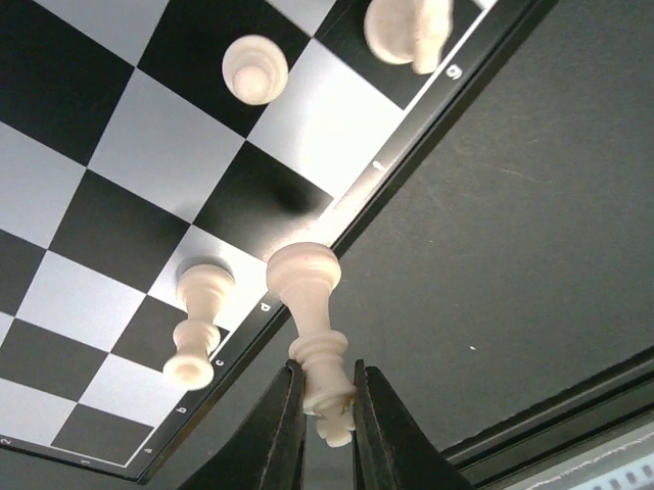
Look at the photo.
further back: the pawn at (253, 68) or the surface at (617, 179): surface at (617, 179)
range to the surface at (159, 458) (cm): 18.0
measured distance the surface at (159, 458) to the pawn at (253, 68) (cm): 17.5
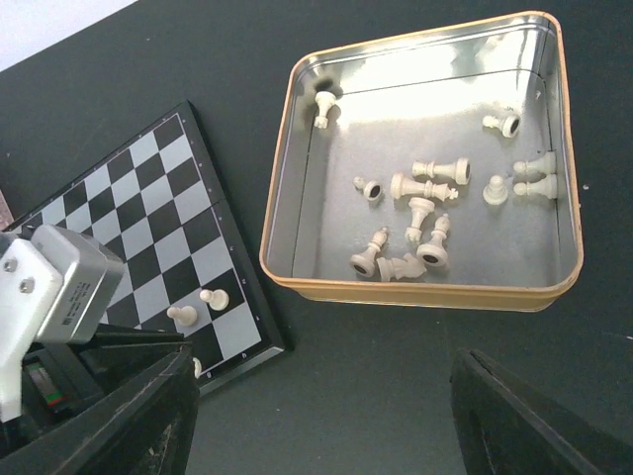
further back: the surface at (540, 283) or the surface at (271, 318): surface at (271, 318)
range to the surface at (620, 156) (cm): 24.6
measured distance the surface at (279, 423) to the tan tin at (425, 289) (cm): 14.3
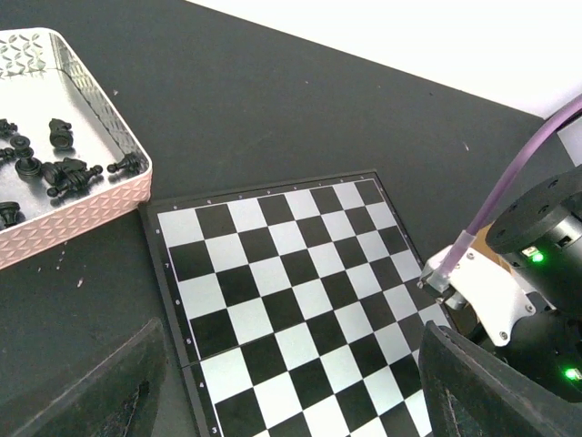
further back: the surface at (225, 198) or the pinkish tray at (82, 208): surface at (225, 198)
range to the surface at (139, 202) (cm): 31.2
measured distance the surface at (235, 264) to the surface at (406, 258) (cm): 19.4
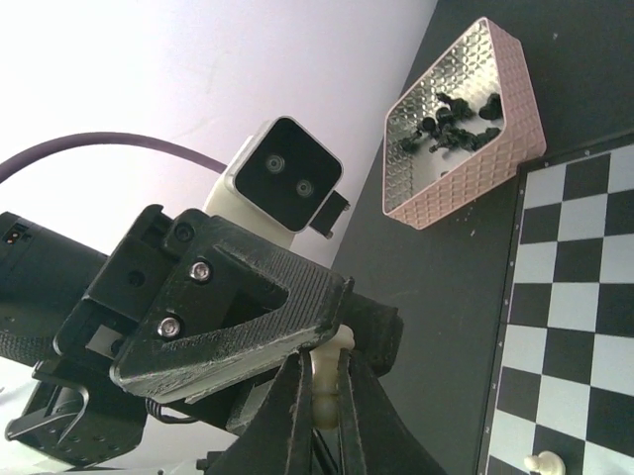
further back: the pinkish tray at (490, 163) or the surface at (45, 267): pinkish tray at (490, 163)
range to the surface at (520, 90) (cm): 35.5
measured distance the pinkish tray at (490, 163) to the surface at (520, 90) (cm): 7.7
